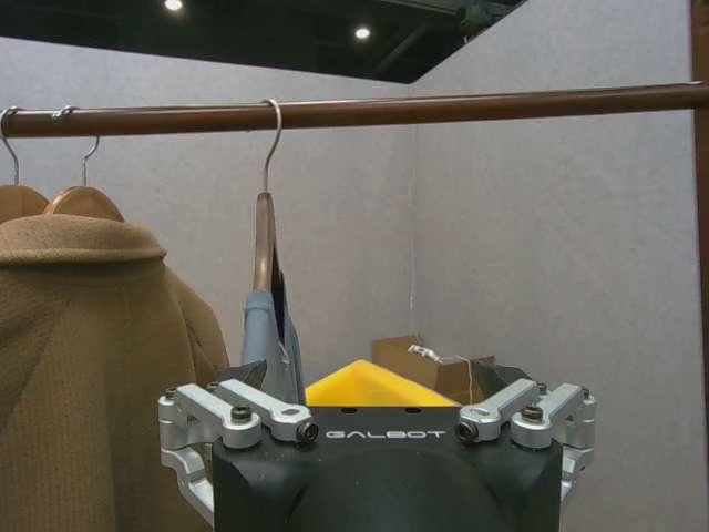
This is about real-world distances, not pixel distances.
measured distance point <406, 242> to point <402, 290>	0.14 m
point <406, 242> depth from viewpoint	1.30 m
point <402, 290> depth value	1.29 m
